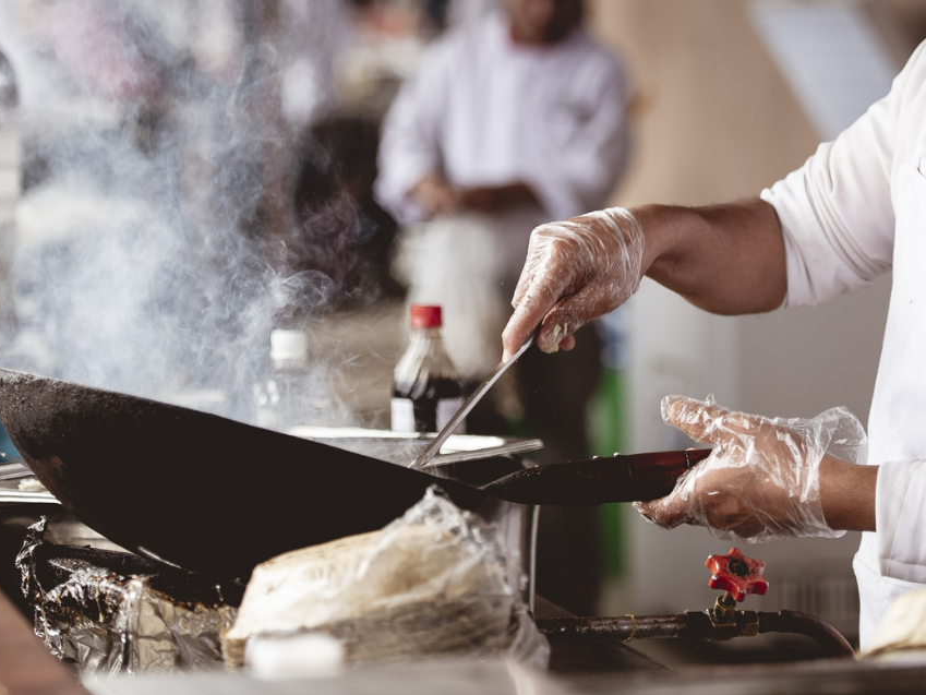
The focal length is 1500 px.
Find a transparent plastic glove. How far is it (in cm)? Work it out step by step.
Position in the image: (755, 470)
Edges: (633, 503), (866, 455)
Apparent size = √((866 − 633)² + (503 − 455)²) = 238 px
Actual size ≈ 22.5 cm
Depth = focal length × actual size ÷ apparent size = 1500 × 22.5 ÷ 238 = 141.8 cm
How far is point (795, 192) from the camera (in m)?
1.923
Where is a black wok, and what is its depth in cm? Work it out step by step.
Position in the image: (255, 477)
Edges: (26, 460), (664, 493)
Apparent size = √((664 − 26)² + (493 − 460)²) = 639 px
Actual size ≈ 53.6 cm
Depth = focal length × actual size ÷ apparent size = 1500 × 53.6 ÷ 639 = 125.8 cm
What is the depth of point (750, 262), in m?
1.922
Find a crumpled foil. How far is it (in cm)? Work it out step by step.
Position in the image: (117, 618)
Edges: (21, 585), (219, 652)
Apparent size = √((219 − 21)² + (652 − 585)²) = 209 px
Actual size ≈ 18.2 cm
Depth = focal length × actual size ÷ apparent size = 1500 × 18.2 ÷ 209 = 130.6 cm
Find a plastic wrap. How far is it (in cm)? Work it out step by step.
Position in the image: (395, 592)
Edges: (242, 601), (519, 588)
Apparent size = √((519 − 242)² + (601 − 588)²) = 277 px
Actual size ≈ 20.5 cm
Depth = focal length × actual size ÷ apparent size = 1500 × 20.5 ÷ 277 = 111.0 cm
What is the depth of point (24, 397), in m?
1.289
